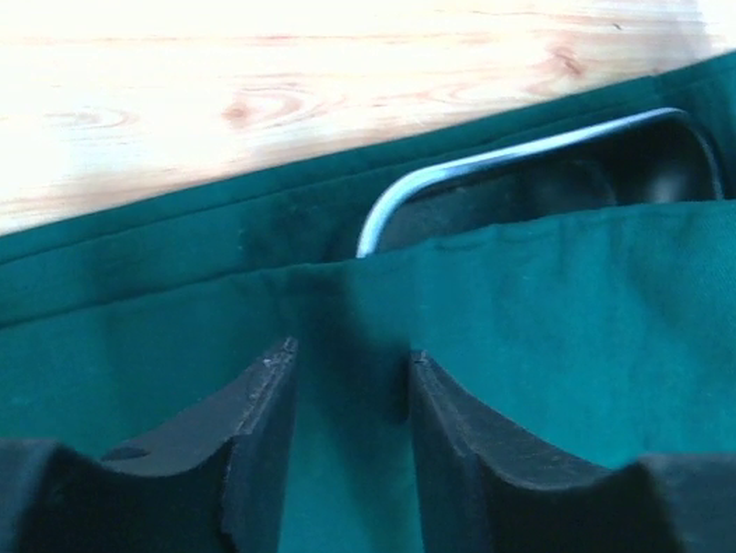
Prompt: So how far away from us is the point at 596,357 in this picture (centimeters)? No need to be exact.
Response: 18 centimeters

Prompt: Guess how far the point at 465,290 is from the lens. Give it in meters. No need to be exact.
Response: 0.17 meters

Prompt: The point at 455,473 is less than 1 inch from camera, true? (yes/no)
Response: no

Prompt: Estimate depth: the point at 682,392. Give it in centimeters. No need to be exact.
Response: 19 centimeters

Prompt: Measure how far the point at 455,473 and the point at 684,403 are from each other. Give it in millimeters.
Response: 156 millimeters

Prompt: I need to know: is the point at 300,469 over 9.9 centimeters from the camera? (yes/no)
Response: yes

